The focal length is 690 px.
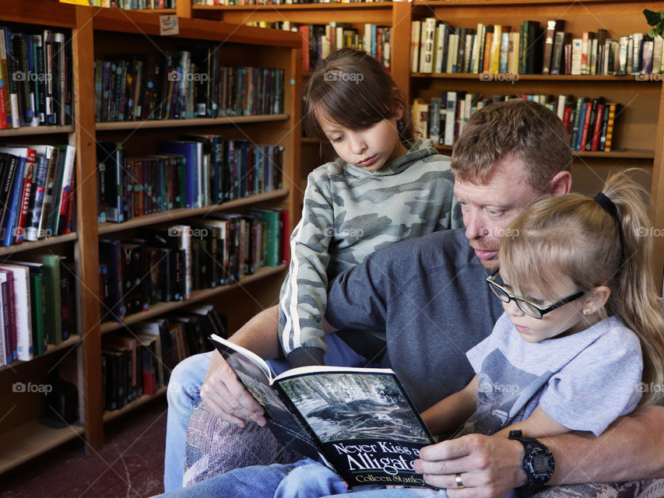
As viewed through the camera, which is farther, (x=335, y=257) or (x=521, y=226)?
(x=335, y=257)

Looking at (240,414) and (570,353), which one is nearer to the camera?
(570,353)

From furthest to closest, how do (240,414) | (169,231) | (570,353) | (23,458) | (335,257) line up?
(169,231), (23,458), (335,257), (240,414), (570,353)

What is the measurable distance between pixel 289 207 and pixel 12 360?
1626 millimetres

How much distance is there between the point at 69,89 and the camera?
7.20 feet

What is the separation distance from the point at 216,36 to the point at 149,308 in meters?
1.13

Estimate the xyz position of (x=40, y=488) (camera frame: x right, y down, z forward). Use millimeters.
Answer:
(-939, 770, 2222)

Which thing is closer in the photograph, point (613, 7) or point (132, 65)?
point (132, 65)

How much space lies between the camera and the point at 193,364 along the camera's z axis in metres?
1.57

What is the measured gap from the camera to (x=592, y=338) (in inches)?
41.9

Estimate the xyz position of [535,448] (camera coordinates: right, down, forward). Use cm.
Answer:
(30, 29, 101)

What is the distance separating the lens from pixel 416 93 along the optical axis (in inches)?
165

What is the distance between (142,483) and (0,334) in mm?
659

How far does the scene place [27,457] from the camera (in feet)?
7.42

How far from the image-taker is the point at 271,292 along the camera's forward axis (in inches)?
139

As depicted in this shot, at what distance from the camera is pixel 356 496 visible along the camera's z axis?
1.08 meters

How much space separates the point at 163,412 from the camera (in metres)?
2.78

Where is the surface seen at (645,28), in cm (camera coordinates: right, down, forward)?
(161, -114, 357)

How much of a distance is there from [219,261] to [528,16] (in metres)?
2.23

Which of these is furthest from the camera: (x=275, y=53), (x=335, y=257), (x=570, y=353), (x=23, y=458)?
(x=275, y=53)

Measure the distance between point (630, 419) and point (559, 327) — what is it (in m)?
0.18

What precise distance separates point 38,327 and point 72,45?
897mm

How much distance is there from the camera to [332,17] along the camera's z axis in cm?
446
